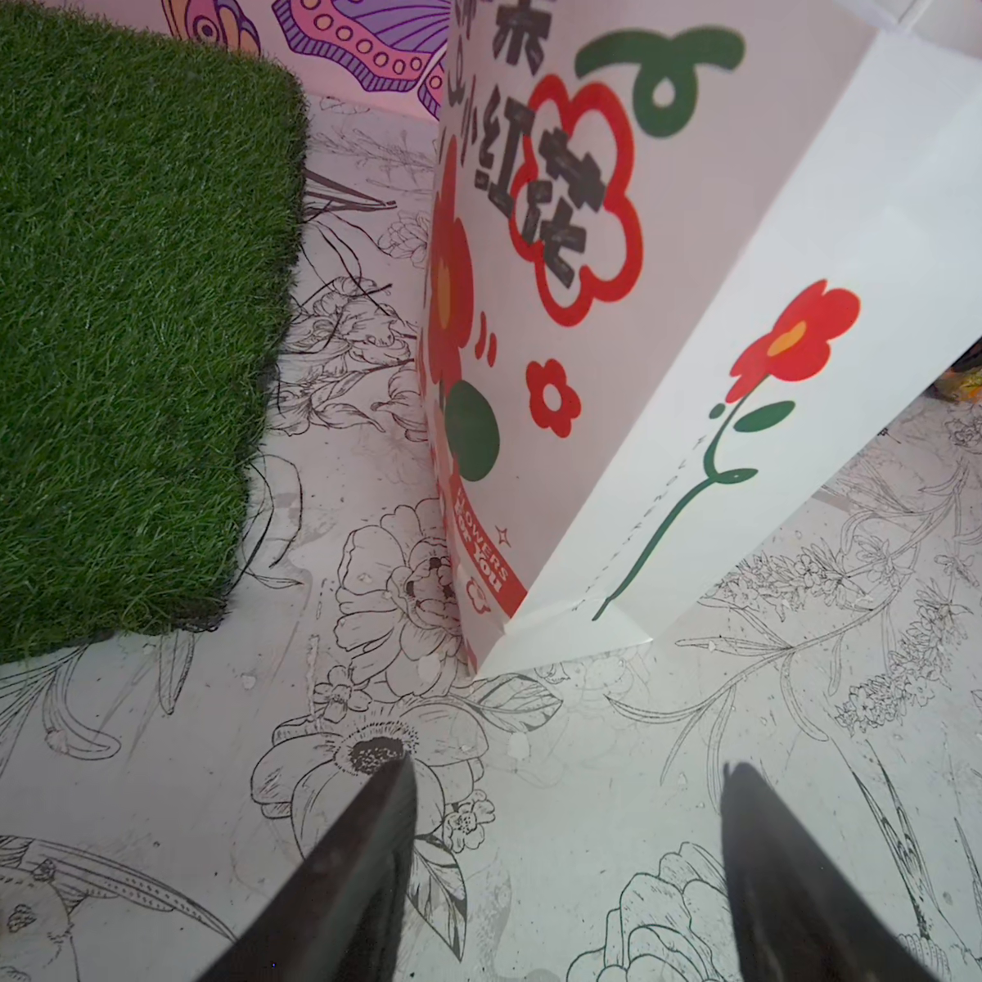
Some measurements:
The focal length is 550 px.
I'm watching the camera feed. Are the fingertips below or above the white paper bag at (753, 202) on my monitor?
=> below
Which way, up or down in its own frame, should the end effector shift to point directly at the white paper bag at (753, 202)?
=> up
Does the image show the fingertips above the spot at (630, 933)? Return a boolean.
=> true
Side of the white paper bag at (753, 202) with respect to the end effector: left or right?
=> right
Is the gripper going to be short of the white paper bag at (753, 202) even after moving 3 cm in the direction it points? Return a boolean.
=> true
